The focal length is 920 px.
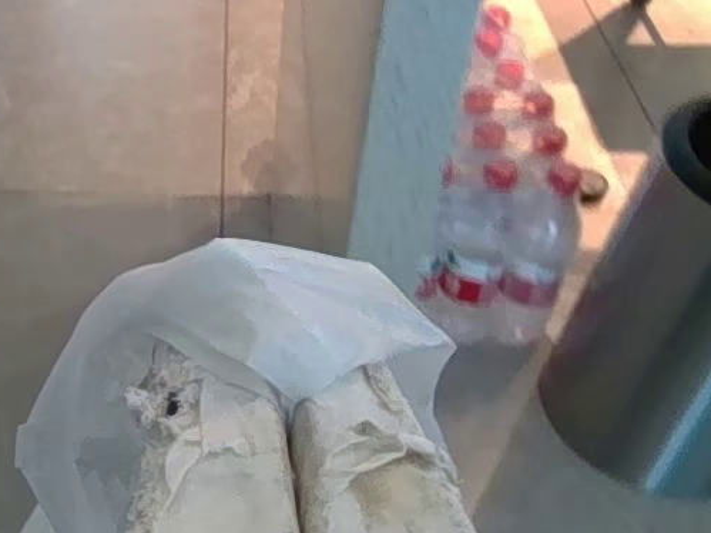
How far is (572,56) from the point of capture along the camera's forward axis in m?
1.62

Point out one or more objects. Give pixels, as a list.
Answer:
- trash bag [230,322]

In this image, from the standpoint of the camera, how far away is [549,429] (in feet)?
3.29

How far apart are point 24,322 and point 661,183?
66.6 centimetres

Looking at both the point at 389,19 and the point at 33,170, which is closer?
the point at 389,19

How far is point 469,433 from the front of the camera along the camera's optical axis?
98.5 cm

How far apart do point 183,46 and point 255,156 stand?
32.8cm

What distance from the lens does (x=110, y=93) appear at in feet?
4.55

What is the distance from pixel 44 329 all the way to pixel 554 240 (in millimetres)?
558

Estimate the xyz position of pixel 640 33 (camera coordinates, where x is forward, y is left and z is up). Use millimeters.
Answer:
(1700, -465, 387)

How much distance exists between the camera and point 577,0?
177.3 cm

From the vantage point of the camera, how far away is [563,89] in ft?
5.04

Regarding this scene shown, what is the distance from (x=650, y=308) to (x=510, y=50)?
0.42 m

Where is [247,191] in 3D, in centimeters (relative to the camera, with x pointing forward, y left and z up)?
(124.8, 15.0, 9.9)

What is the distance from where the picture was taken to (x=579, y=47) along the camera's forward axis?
164.4cm

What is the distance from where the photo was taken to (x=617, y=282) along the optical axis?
898mm
